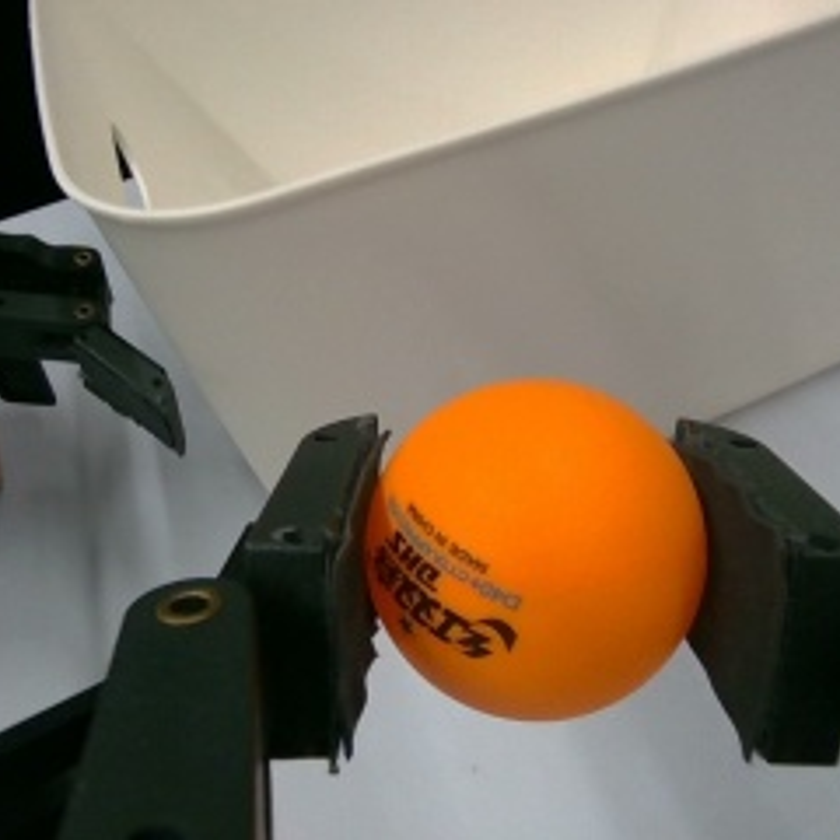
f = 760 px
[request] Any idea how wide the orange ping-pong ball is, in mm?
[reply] It's about 33 mm across.
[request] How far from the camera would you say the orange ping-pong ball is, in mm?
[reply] Its depth is about 63 mm.
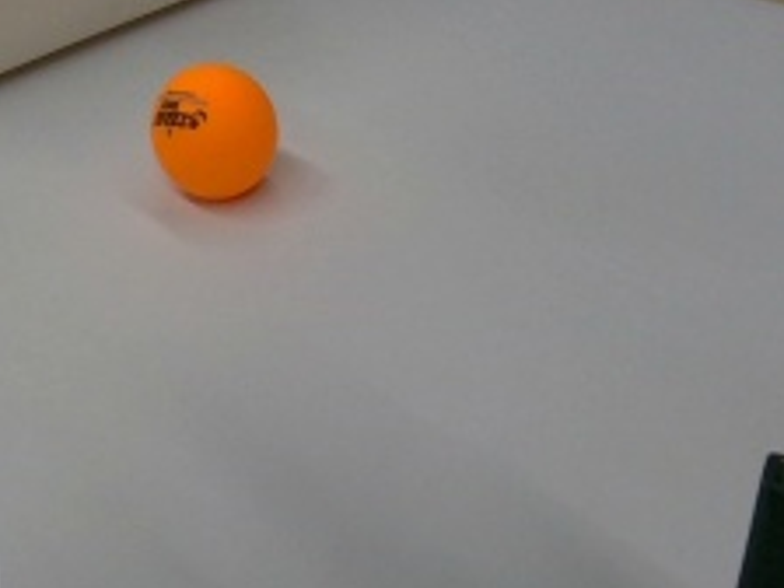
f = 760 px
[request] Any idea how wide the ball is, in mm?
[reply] It's about 38 mm across.
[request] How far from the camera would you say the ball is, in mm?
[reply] Its depth is about 223 mm.
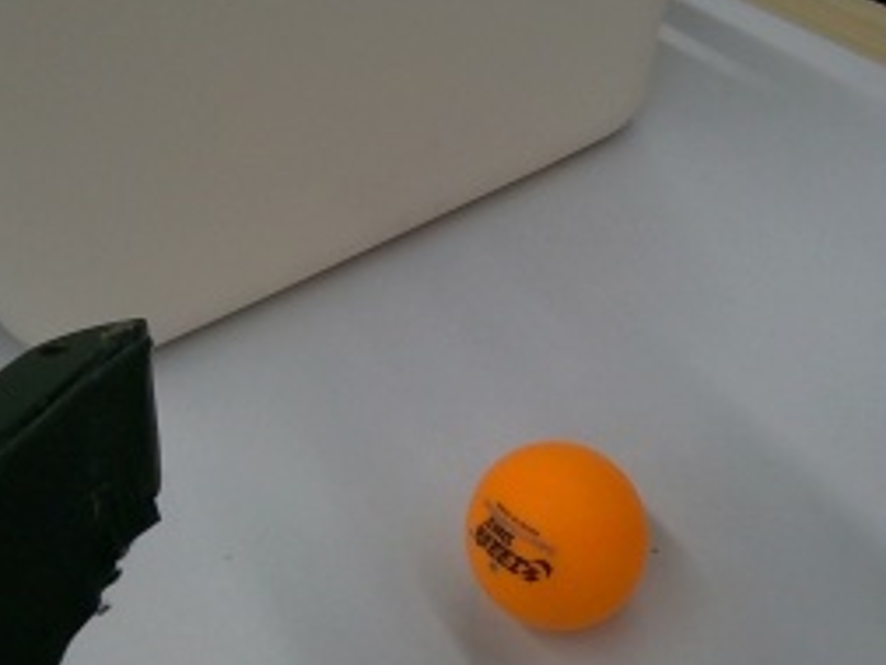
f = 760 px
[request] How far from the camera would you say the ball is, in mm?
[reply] Its depth is about 152 mm.
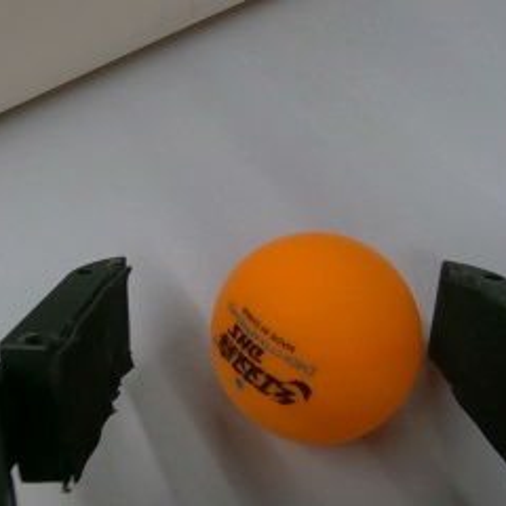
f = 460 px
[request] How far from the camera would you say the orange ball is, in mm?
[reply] Its depth is about 73 mm.
